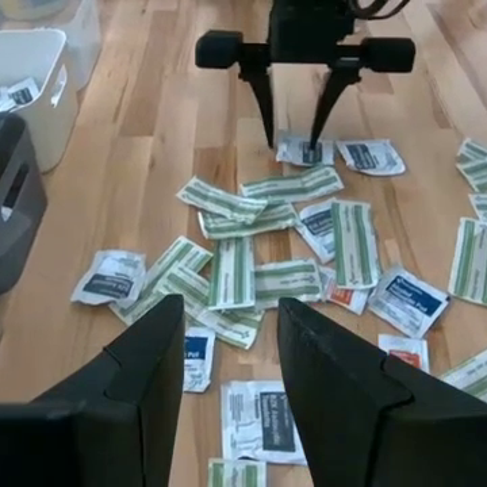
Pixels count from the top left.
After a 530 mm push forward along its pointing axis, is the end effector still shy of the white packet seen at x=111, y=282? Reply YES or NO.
NO.
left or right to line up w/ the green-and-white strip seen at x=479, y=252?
Hmm, right.
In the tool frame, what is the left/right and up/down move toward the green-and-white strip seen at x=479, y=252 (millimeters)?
Move the gripper 215 mm right and 67 mm down.
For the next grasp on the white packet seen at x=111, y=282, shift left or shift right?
Easy: left.
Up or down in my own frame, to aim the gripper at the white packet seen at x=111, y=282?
In the gripper frame, pointing straight at the white packet seen at x=111, y=282 requires the gripper to move down.
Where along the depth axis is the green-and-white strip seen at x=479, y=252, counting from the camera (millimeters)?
The depth is 348 mm.
